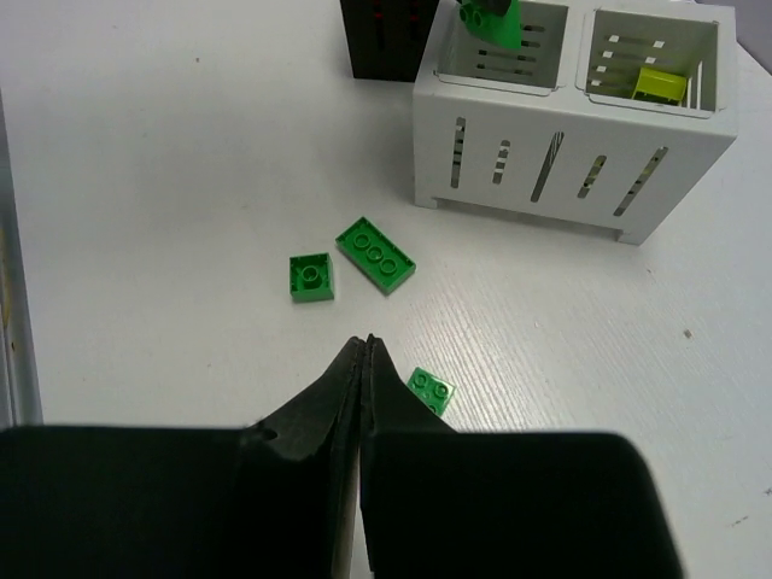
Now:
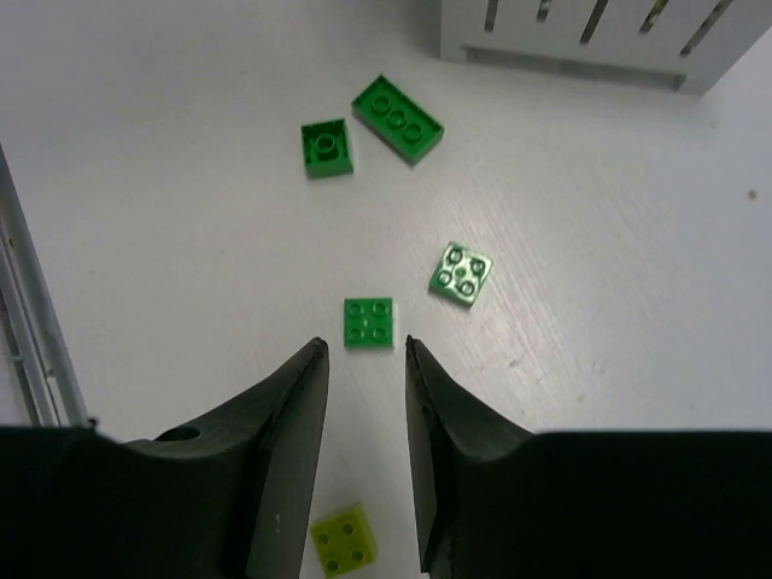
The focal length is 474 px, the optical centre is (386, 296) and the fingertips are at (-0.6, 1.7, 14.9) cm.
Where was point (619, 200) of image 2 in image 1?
[570, 334]
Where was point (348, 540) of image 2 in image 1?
out of view
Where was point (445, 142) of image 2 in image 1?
[417, 276]
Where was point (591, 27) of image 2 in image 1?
[538, 189]
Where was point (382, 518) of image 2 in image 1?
out of view
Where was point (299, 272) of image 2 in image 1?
[278, 388]
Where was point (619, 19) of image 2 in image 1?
[560, 185]
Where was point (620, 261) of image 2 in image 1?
[572, 389]
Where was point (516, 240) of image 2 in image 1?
[478, 367]
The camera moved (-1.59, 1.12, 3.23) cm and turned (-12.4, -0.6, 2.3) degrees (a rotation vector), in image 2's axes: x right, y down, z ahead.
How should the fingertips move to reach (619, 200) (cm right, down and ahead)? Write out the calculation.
Match in image 1: (570, 334)
Lens distortion: small
Without the rotation = (570, 334) rotated by (12.4, 0.6, -2.3) degrees = (577, 223)
Shift in x = 577 - 619 = -42 px
Pixels from centre = 577 - 386 = 191 px
Depth = (focal length * move right - pixels from centre * move ahead) / shift = (474 * (-1.59) - 191 * 3.23) / (-42) = (-753.66 - 616.93) / (-42) = -1370.59 / (-42) = 32.6 cm
Right of the camera ~ 16.2 cm
Down from the camera ~ -6.6 cm
Offset = (right, down, depth) - fingertips = (16.2, -6.6, 32.6) - (-0.6, 1.7, 14.9) = (16.8, -8.3, 17.7) cm
If I closed now, would that point be between the fingertips? no
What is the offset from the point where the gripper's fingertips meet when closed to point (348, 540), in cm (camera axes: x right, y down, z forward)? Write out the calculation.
Match in image 1: out of view, so can't triangulate
Depth by eye ~ 28.5 cm
Right of the camera = (x - centre x) * depth / focal length = (348 - 386) * 28.5 / 474 = -2.3 cm
Down from the camera = (y - centre y) * depth / focal length = (540 - 296) * 28.5 / 474 = 14.7 cm
Offset = (right, down, depth) - fingertips = (-2.3, 14.7, 28.5) - (-0.6, 1.7, 14.9) = (-1.7, 13.0, 13.6) cm
If I closed now, would that point be between the fingertips? no
